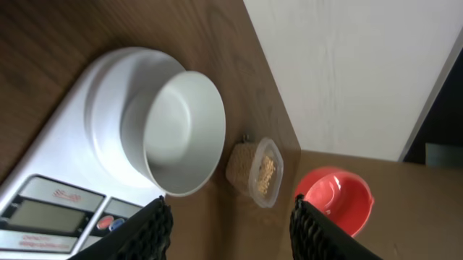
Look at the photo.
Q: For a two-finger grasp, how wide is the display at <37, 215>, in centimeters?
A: My estimate is 2.2cm.
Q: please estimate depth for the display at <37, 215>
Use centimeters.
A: Around 18.1cm.
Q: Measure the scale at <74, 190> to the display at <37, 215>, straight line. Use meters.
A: Approximately 0.029m.
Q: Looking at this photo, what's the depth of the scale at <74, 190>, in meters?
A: The camera is 0.200m from the scale at <74, 190>.
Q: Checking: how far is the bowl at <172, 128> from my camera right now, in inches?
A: Around 10.5in.
